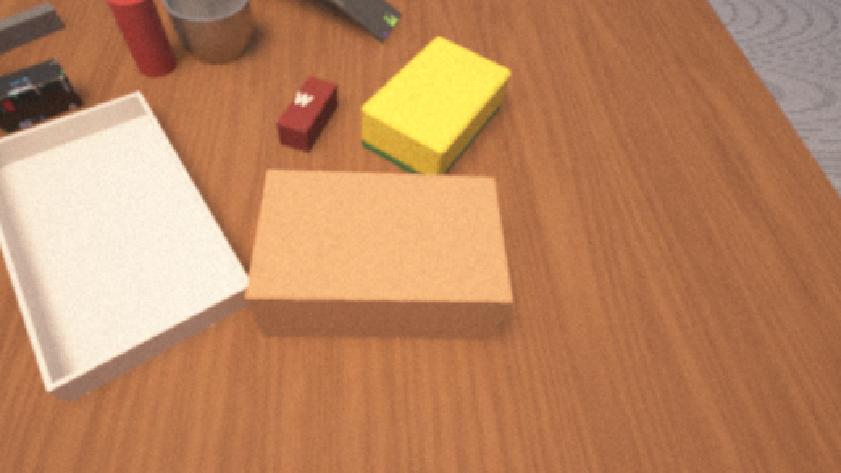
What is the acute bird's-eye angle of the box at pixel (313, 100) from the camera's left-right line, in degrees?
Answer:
~72°
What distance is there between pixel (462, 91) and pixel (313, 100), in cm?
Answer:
~10.3 centimeters
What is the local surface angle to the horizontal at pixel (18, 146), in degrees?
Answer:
~89°
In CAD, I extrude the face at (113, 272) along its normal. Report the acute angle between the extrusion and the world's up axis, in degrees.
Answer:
~0°
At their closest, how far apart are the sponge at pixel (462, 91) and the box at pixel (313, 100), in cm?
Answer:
~3.0 centimeters
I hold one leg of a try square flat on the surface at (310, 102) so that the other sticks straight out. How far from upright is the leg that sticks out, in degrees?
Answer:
~0°
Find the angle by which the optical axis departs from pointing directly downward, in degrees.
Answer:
~32°
